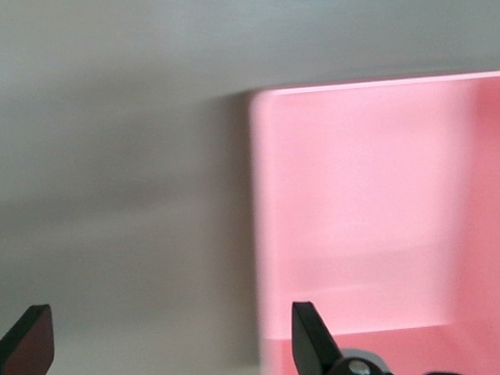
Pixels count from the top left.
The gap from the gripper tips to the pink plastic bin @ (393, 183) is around 344mm.
